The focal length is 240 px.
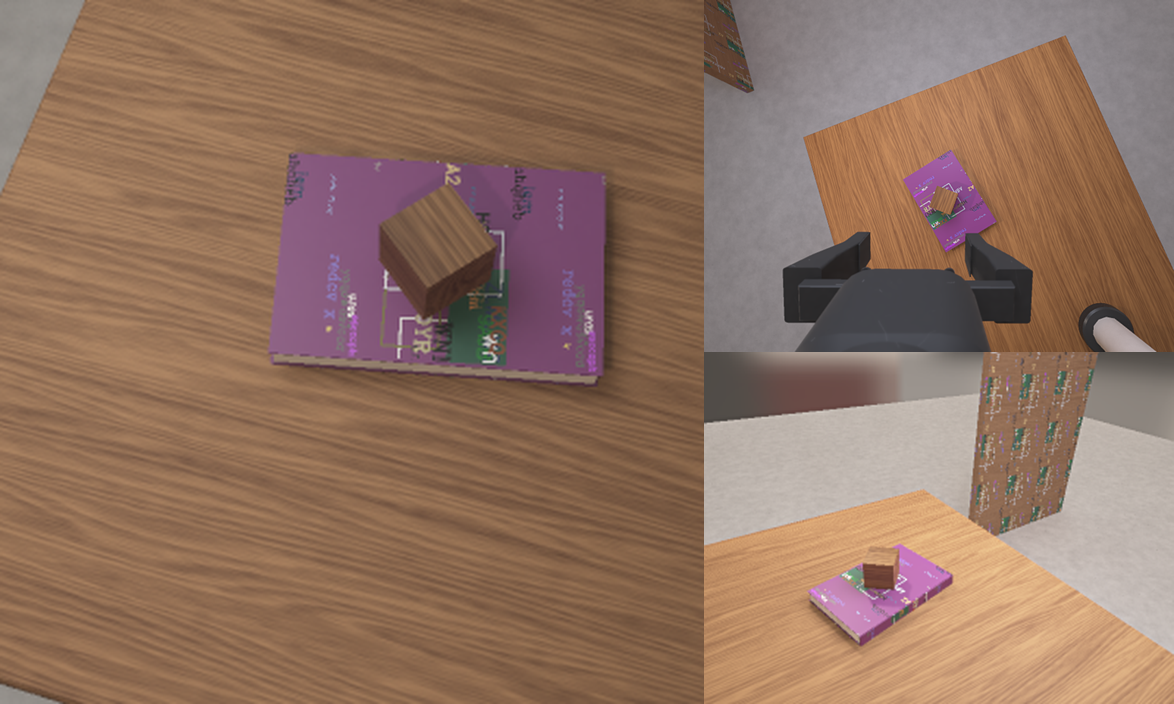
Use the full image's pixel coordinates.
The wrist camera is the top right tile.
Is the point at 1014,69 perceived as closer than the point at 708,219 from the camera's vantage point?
Yes

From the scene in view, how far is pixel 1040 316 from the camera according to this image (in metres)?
0.48

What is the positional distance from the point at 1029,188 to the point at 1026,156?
6.7 centimetres

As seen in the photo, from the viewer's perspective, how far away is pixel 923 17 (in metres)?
1.49

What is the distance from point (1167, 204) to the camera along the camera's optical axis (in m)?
1.25

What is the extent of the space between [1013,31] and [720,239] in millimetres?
2170

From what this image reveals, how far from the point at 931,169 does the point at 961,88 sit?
19.4 centimetres

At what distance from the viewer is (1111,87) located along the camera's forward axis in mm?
1337

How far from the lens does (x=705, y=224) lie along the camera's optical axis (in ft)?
4.93

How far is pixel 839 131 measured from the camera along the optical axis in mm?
555

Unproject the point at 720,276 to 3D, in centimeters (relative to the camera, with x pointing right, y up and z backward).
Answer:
(-132.5, -60.6, -146.2)

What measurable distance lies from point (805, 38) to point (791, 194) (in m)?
1.00

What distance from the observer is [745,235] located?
4.827 ft

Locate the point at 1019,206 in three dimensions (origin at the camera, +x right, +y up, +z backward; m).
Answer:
(0.167, -0.063, -0.500)

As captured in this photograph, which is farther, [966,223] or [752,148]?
[752,148]

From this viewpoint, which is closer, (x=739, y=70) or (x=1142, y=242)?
(x=1142, y=242)

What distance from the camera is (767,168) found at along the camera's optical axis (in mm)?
1498
